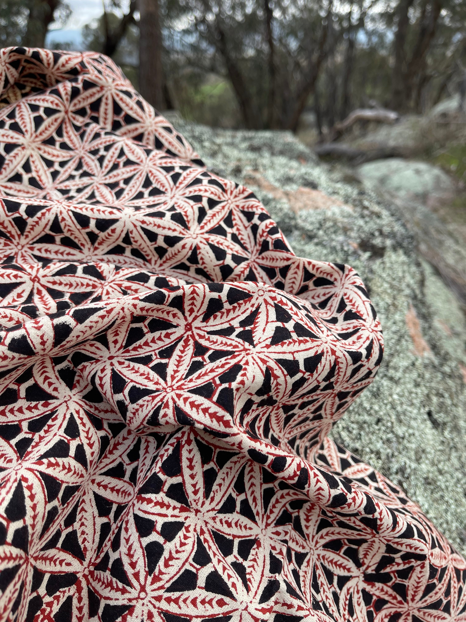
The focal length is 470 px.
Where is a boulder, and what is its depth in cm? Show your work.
Location: (408, 178)
Opposite edges: (357, 168), (454, 187)
Size in pixels = √((454 − 357)² + (187 − 168)²) = 99 px
True size ≈ 71.9 cm
Depth = focal length × true size ÷ size in pixels = 470 × 71.9 ÷ 99 = 341.3 cm
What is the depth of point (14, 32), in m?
3.80
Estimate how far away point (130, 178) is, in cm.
171.5
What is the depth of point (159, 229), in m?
1.57
